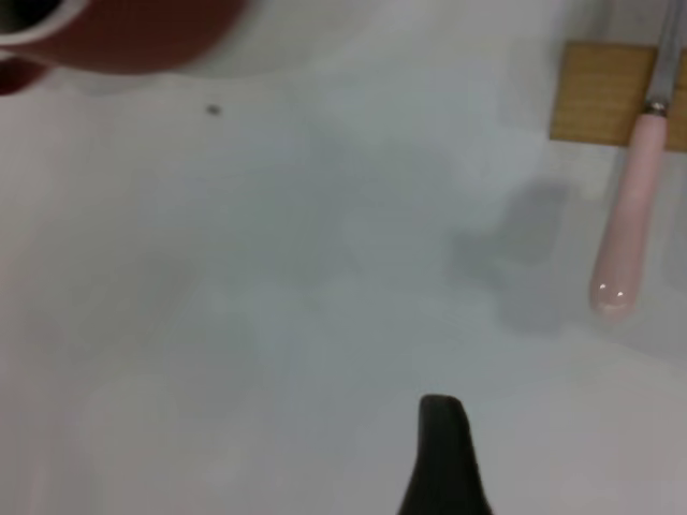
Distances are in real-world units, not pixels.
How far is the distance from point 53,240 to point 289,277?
117 mm

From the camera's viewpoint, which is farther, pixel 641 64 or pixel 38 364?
pixel 38 364

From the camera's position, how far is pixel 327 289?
0.274 meters

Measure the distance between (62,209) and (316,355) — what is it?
0.135m

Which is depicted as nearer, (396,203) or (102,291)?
(396,203)

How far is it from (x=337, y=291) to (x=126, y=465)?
0.479ft

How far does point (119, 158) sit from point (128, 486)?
163mm

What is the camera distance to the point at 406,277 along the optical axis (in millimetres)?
263

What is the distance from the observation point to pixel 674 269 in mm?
234

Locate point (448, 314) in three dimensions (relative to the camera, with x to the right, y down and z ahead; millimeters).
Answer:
(44, 21, 262)

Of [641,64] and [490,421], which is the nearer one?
[641,64]

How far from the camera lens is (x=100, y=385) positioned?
31.8 centimetres

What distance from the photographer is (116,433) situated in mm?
322

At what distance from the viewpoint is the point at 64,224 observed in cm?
30.4

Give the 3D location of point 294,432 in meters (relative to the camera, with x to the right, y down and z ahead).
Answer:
(-0.019, 0.076, 0.294)

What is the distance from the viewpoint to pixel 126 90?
0.281 metres

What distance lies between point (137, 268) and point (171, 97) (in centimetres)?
7.9

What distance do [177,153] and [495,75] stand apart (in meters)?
0.134

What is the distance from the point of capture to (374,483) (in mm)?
288

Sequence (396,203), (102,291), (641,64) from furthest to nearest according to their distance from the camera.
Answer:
(102,291), (396,203), (641,64)

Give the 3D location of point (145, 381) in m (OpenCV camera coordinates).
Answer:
(-0.091, 0.056, 0.310)

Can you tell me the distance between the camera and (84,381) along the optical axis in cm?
32.0

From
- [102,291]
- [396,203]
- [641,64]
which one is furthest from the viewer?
[102,291]
